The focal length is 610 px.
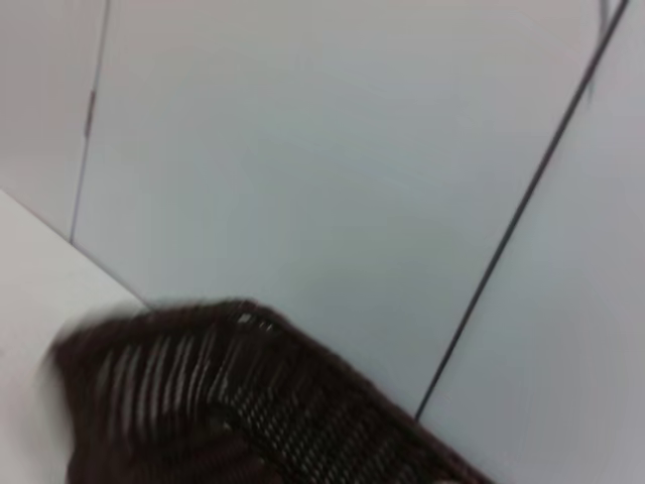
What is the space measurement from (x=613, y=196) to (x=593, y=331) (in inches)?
3.08

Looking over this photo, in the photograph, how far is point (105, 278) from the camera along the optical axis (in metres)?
0.602

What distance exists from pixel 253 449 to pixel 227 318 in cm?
9.6

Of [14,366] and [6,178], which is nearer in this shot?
[14,366]

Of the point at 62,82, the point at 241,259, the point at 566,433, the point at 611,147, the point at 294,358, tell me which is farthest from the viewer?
the point at 62,82

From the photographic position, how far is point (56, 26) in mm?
588

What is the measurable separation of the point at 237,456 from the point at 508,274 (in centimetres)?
23.0

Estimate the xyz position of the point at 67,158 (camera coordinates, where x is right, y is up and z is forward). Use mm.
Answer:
(-265, 85, 621)

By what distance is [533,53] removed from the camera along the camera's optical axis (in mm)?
344

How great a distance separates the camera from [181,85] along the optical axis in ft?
1.674

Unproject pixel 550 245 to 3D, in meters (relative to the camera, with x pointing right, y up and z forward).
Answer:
(0.129, -0.001, 0.357)

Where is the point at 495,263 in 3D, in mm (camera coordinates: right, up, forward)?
(103, -13, 379)

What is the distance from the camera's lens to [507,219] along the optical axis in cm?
37.0

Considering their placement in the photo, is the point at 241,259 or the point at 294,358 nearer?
the point at 294,358

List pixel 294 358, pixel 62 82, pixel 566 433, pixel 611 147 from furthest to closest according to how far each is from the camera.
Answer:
pixel 62 82
pixel 294 358
pixel 566 433
pixel 611 147

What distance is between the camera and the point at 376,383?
451 millimetres

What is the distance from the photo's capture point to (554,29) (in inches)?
13.24

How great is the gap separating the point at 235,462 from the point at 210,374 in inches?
2.53

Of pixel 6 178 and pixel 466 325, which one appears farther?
pixel 6 178

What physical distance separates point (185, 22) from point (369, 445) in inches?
13.88

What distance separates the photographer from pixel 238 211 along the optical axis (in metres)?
0.500

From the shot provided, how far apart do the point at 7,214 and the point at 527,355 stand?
540 millimetres

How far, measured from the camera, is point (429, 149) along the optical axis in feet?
1.281
